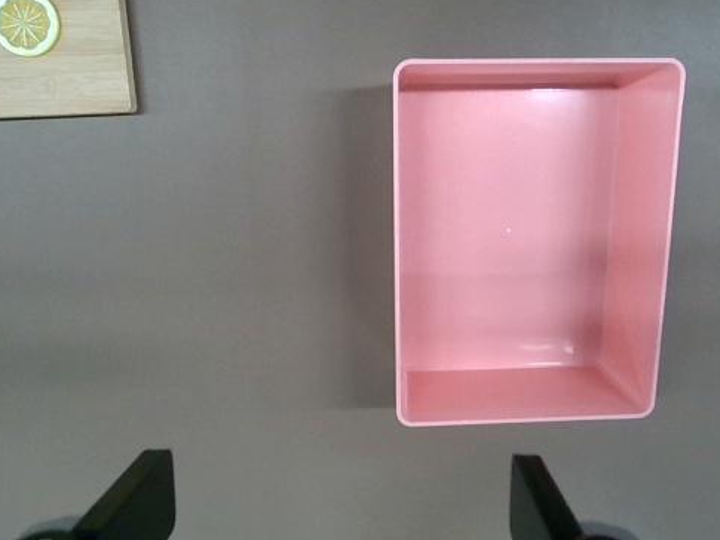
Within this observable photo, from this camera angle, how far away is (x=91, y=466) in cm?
64.7

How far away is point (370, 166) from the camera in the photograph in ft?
1.874

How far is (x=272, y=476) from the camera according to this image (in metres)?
0.651

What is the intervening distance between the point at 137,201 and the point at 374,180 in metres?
0.238

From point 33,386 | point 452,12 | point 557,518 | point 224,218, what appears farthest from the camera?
point 33,386

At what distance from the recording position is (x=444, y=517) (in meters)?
0.664

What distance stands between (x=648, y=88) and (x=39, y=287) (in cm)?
62.5

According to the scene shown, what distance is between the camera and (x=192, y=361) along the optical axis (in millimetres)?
619

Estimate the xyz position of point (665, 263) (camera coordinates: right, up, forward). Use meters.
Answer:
(0.270, 0.006, 0.494)

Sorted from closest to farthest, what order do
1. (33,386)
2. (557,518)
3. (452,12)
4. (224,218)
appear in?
(557,518)
(452,12)
(224,218)
(33,386)

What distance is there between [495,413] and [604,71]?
327 mm

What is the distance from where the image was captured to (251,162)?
0.570 metres

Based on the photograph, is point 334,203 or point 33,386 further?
point 33,386

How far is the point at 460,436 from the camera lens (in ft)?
2.100

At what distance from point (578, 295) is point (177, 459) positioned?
0.471m

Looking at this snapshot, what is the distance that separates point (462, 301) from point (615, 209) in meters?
0.183

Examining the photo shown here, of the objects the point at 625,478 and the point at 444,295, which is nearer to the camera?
the point at 444,295

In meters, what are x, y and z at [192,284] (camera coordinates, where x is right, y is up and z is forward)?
(-0.172, -0.014, 0.599)

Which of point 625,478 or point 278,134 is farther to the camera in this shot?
point 625,478

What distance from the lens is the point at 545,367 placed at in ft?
2.035

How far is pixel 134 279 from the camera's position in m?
0.598

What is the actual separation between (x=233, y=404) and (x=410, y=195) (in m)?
0.294

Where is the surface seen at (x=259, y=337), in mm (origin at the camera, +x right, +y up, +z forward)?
(-106, -71, 613)
